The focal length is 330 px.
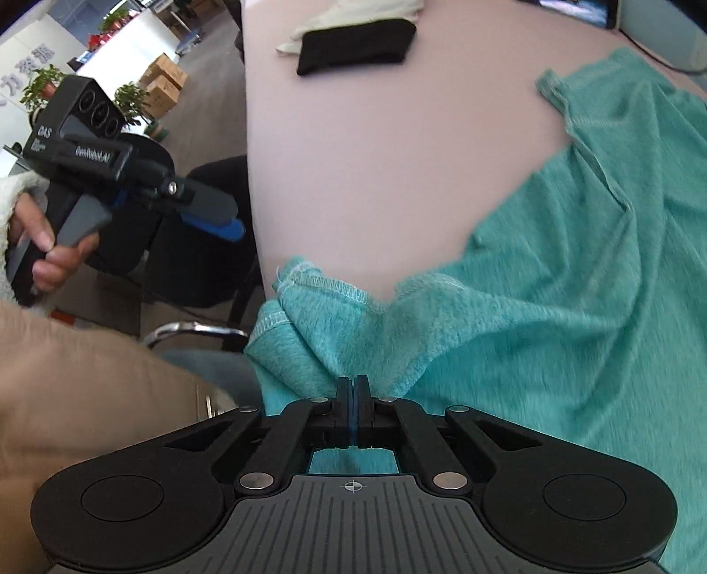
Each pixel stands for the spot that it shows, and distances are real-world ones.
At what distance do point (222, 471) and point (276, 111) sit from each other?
35.6 centimetres

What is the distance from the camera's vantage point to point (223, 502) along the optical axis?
0.048 meters

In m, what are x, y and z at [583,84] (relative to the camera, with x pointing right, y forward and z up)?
(0.199, 0.186, 0.191)

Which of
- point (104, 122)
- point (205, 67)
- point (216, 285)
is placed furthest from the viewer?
point (205, 67)

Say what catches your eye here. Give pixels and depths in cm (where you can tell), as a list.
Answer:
- folded black garment (353, 44): 27.1 cm
- cream cloth (353, 13)

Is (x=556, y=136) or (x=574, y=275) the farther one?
(x=556, y=136)

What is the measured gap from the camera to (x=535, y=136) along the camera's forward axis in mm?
195

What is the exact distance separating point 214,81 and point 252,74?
7.688 ft

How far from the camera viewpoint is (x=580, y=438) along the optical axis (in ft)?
0.442

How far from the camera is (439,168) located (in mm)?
216

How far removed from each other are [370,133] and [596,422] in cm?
26.4

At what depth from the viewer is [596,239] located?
0.522ft

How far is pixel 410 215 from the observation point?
21.4 centimetres

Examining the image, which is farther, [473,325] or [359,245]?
[359,245]

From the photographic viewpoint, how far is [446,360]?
164 millimetres

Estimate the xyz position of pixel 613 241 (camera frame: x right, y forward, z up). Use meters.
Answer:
(0.158, 0.153, 0.038)

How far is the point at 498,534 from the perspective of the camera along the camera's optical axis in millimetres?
39
